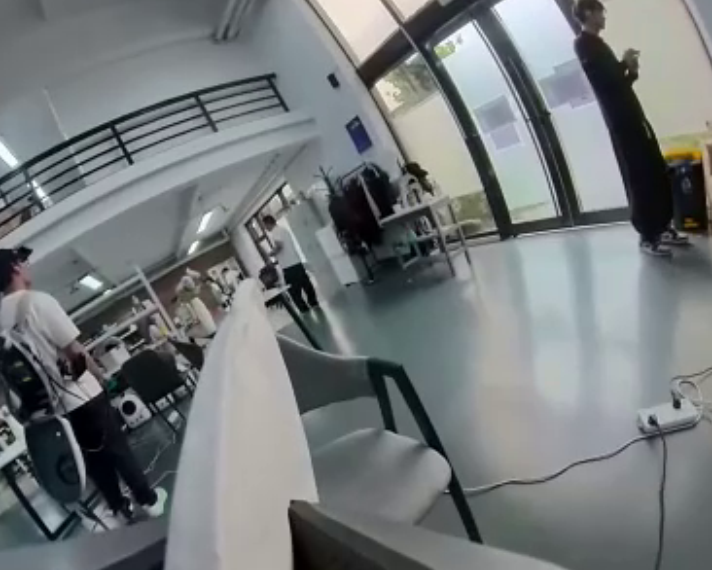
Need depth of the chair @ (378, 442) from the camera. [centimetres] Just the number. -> 64.0
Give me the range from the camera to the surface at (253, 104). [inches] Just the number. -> 162.0
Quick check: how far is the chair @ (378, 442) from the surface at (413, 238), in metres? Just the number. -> 2.958
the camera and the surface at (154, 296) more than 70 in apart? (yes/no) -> yes
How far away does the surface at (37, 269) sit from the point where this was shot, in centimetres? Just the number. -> 243.4
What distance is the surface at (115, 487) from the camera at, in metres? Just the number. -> 0.984
